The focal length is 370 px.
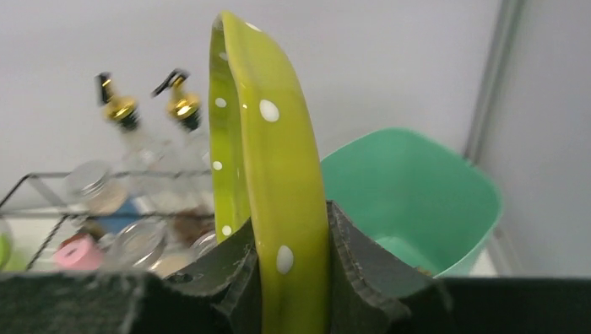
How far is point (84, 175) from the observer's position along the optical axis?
0.510m

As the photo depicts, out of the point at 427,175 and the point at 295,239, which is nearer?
the point at 295,239

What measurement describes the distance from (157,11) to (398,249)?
0.573m

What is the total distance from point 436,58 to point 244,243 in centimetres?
64.2

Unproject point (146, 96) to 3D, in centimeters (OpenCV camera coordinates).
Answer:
(-28.4, -13.5, 69.8)

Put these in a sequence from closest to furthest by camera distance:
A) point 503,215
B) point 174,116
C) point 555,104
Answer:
point 174,116 < point 555,104 < point 503,215

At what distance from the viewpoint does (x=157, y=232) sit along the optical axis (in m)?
0.482

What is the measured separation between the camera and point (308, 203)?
0.355 feet

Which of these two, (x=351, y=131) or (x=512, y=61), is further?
(x=351, y=131)

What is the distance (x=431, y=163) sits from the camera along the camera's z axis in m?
0.511

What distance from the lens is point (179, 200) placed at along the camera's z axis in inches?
19.85

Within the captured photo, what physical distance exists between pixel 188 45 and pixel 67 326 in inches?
25.76

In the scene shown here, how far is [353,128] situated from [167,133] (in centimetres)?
38.7

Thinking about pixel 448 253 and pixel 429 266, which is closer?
pixel 448 253

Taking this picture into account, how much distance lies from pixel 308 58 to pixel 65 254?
473 millimetres

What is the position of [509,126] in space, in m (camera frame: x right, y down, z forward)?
(0.385, -0.072, 0.641)

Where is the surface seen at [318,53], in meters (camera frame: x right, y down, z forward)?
(0.041, -0.199, 0.635)

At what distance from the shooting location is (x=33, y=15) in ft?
1.917

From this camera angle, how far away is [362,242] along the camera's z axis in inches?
3.83

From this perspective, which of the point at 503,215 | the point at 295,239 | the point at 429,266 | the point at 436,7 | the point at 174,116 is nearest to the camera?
the point at 295,239

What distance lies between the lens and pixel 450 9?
57.9 cm

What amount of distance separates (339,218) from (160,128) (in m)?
0.704

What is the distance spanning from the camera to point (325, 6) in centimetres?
57.7
